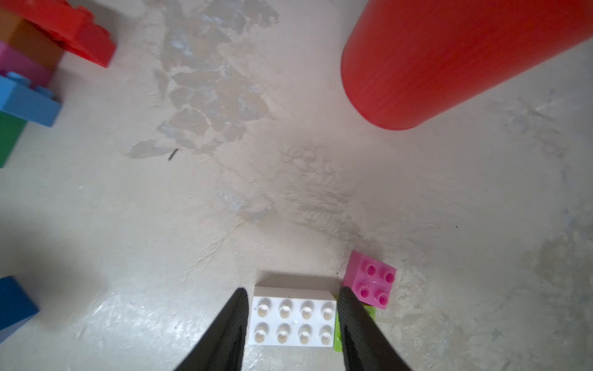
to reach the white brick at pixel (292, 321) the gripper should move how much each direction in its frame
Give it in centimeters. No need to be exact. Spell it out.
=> Zero centimetres left, seven centimetres down and three centimetres forward
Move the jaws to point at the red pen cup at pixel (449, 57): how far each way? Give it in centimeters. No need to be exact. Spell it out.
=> Nine centimetres right and nine centimetres up
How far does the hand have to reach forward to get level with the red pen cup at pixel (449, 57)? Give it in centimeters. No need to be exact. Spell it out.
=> Seven centimetres
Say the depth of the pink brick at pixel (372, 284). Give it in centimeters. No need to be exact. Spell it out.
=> Seventeen centimetres
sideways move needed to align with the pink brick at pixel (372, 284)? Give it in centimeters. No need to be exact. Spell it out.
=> Six centimetres right
